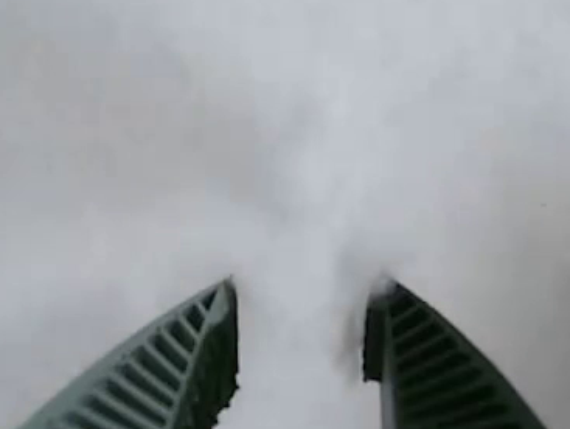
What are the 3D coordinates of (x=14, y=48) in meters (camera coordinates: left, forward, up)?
(0.056, 0.144, 0.034)

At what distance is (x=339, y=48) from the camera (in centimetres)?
14.7

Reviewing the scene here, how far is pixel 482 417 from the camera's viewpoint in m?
0.098

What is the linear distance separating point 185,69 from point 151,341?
61 millimetres

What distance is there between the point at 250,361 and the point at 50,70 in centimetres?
7.6

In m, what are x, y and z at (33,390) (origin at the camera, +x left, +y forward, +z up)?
(0.056, 0.157, -0.039)

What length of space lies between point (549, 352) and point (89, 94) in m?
0.115

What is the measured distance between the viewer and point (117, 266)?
153 mm

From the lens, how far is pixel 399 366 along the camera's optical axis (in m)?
0.111

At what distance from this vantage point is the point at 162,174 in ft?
0.492

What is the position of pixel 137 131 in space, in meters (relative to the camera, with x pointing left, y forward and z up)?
(0.031, 0.148, 0.018)

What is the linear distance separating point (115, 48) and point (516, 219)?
9.4cm

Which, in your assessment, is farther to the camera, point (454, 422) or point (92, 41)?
point (92, 41)

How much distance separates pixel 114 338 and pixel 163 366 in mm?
53

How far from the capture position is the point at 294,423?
0.160 m

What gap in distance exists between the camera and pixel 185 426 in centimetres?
9.7

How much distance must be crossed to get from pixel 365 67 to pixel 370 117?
11mm

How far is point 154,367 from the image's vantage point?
0.354 ft

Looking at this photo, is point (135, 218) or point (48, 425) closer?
point (48, 425)

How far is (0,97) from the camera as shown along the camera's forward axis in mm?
146

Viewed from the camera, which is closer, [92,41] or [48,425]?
[48,425]
